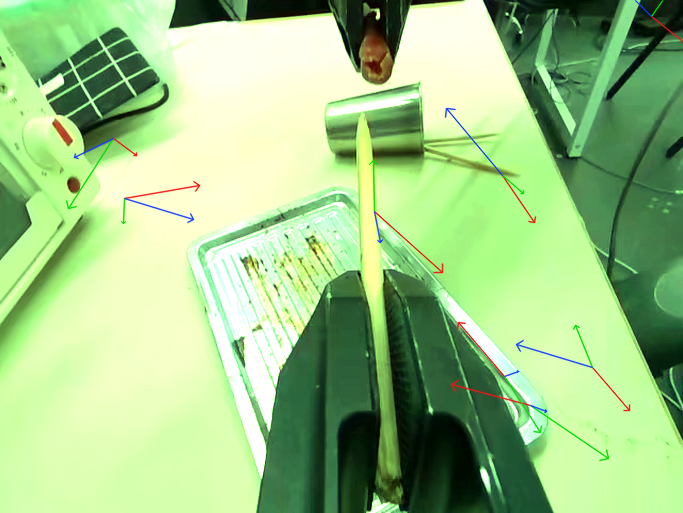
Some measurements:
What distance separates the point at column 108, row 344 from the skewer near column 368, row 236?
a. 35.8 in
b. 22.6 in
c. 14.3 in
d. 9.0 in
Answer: d
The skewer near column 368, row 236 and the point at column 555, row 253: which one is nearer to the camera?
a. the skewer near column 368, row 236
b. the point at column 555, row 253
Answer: a
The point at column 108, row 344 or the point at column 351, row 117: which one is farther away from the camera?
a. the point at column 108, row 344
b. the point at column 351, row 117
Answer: b
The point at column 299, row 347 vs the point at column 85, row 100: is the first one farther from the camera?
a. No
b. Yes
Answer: a
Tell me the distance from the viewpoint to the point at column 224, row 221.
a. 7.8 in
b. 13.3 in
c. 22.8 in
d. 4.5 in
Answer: b
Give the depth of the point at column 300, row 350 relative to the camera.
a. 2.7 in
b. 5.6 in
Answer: a
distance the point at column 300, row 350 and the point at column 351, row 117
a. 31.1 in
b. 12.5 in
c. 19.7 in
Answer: b
